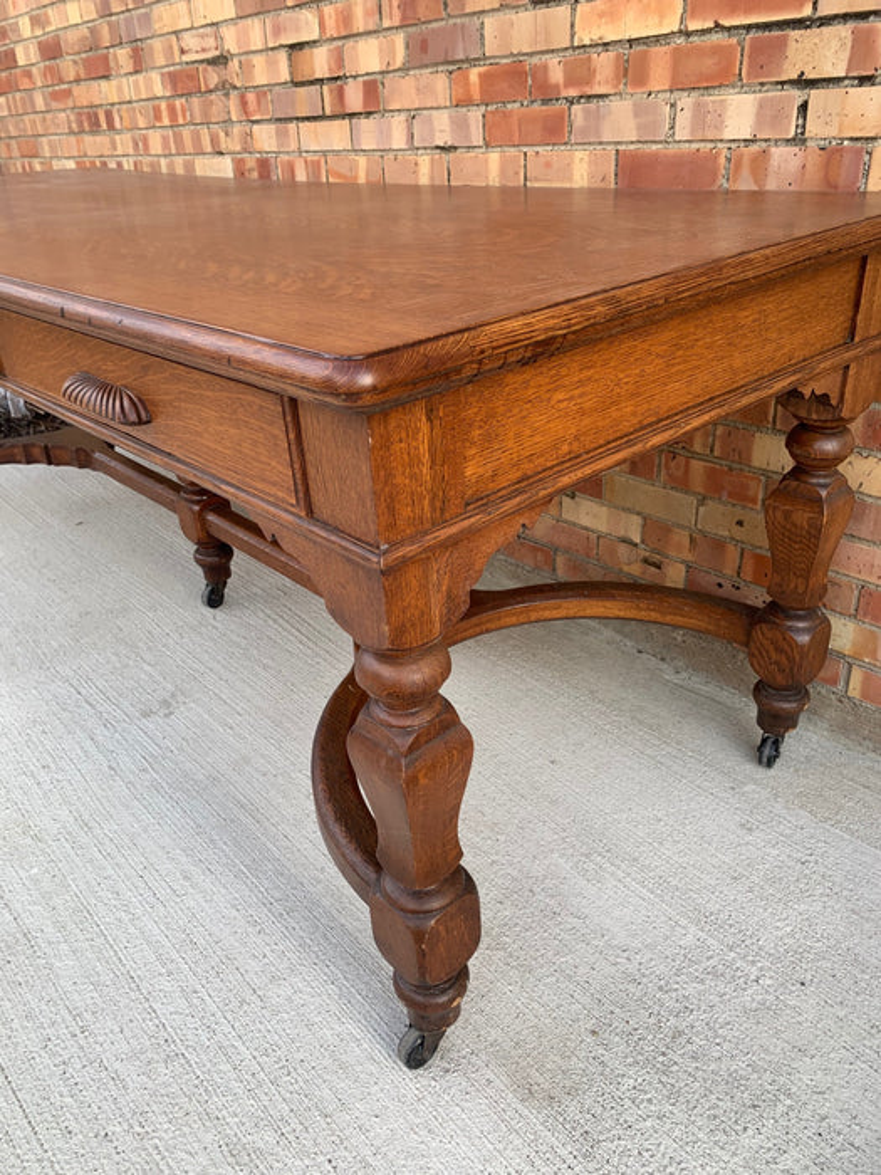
Prompt: I want to know how far the table leg foot near (418, 836) is from the camera.
Response: around 1.47 metres

Prompt: Can you tell me whether point (526, 934) or the carved wooden drawer pull is closer to the camera?
Response: the carved wooden drawer pull

Prompt: camera distance: point (398, 880) less than the red brick near (797, 168)? (Y/N)
Response: Y

Prompt: Quick one: point (720, 12) or point (192, 702), which is farther out from the camera?
Response: point (192, 702)

